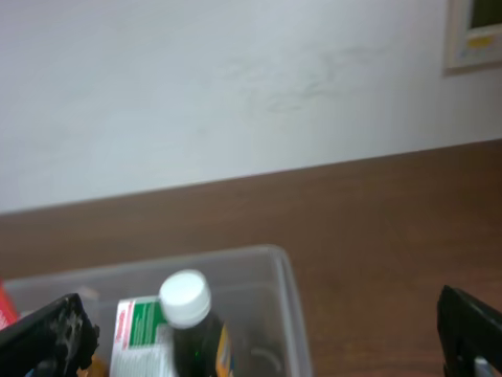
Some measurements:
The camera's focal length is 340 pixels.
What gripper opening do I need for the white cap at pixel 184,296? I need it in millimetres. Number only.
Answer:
31
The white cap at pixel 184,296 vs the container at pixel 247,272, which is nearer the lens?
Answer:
white cap
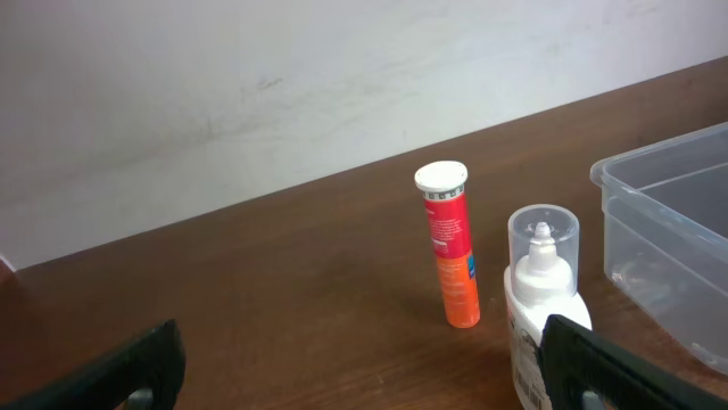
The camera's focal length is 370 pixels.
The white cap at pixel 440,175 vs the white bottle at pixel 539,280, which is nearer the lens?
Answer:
white bottle
